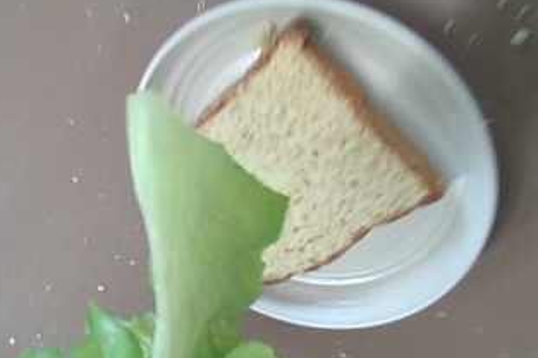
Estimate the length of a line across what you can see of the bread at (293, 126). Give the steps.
Real size ≈ 11.0 cm
Opposite edges: (256, 61), (358, 239)
Size in the image = √((358 - 256)² + (239 - 61)²) = 205 px
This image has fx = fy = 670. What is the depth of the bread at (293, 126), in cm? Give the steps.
Depth = focal length · real size / size in the image = 670 · 11.0 / 205 = 36.0 cm
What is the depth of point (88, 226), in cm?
47.0
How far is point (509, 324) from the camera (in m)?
0.372
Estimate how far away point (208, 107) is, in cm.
35.3
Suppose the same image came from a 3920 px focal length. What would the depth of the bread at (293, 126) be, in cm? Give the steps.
Depth = focal length · real size / size in the image = 3920 · 11.0 / 205 = 210.3 cm
